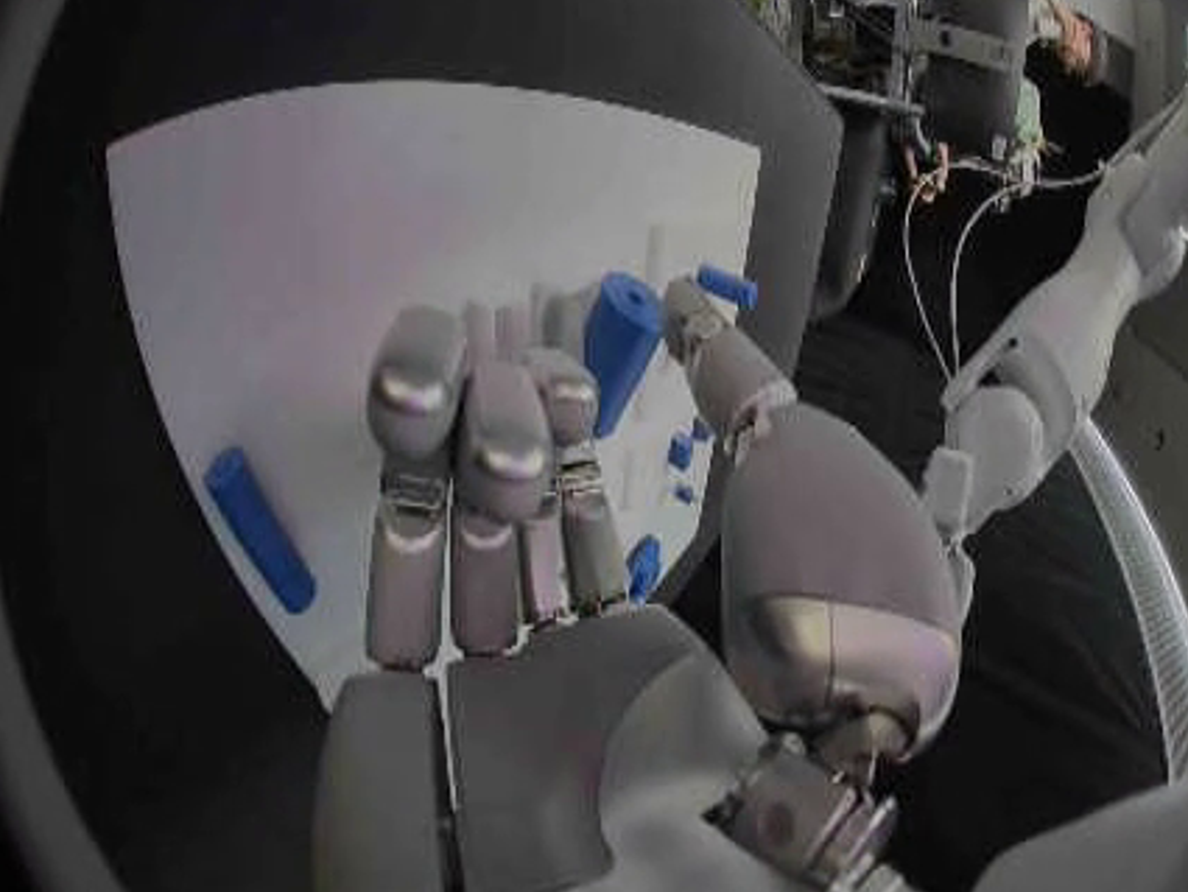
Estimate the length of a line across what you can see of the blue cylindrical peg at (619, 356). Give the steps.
True size ≈ 2.9 cm
Edges: (584, 345), (645, 365)
Size in the image = √((645 − 584)² + (365 − 345)²) = 64 px
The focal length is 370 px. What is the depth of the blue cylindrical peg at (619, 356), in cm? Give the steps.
Depth = focal length × true size / size in the image = 370 × 2.9 / 64 = 16.8 cm
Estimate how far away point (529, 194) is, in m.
0.141
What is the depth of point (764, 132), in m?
0.296
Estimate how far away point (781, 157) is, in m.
0.346
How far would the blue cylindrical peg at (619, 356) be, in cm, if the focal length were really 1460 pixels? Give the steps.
Depth = focal length × true size / size in the image = 1460 × 2.9 / 64 = 66.2 cm
